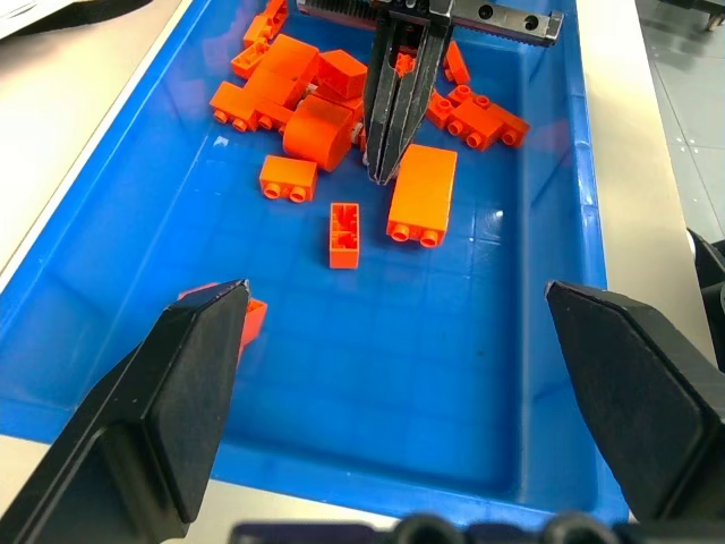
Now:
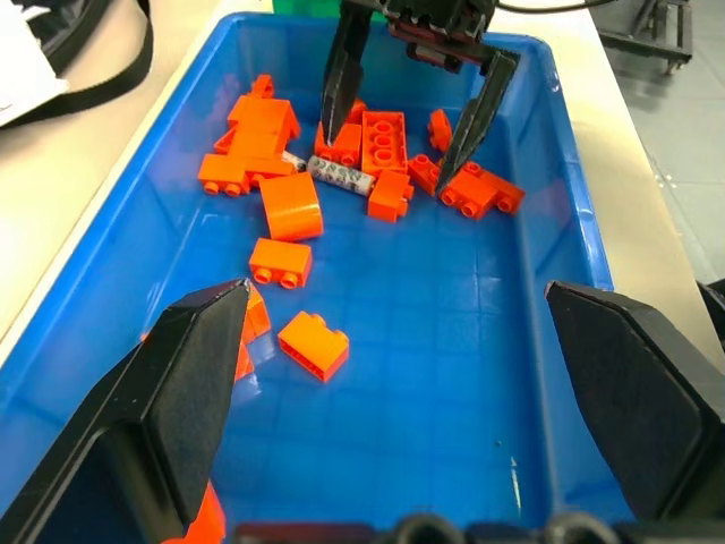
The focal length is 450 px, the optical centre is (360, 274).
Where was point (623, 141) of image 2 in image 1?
[637, 86]
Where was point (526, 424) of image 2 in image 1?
[506, 338]
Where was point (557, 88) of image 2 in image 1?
[573, 23]
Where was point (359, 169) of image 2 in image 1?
hidden
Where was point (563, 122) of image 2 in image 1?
[574, 58]
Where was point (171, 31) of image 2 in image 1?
out of view
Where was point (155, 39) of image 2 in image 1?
out of view
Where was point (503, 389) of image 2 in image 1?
[488, 307]
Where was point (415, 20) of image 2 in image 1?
out of view
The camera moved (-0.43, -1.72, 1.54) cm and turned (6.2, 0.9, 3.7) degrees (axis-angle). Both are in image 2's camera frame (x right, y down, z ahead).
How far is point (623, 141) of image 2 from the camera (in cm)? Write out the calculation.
Same point in image 1: (637, 86)
Lens distortion: small
Corrected for the turn = (637, 86) rotated by (-6.2, -0.9, -3.7) degrees = (606, 126)
Parallax in x = 606 − 623 = -17 px
Pixels from centre = 606 − 360 = 246 px
Depth = (focal length × move right − pixels from centre × move ahead) ÷ parallax = (450 × (-0.43) − 246 × 1.54) ÷ (-17) = (-193.5 − 378.84) ÷ (-17) = -572.34 ÷ (-17) = 33.7 cm
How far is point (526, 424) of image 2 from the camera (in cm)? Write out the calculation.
Same point in image 1: (506, 338)
Lens distortion: small
Corrected for the turn = (506, 338) rotated by (-6.2, -0.9, -3.7) degrees = (507, 379)
Parallax in y = 379 − 424 = -45 px
Pixels from centre = 379 − 274 = 105 px
Depth = (focal length × move down − pixels from centre × move ahead) ÷ parallax = (450 × (-1.72) − 105 × 1.54) ÷ (-45) = (-774 − 161.7) ÷ (-45) = -935.7 ÷ (-45) = 20.8 cm
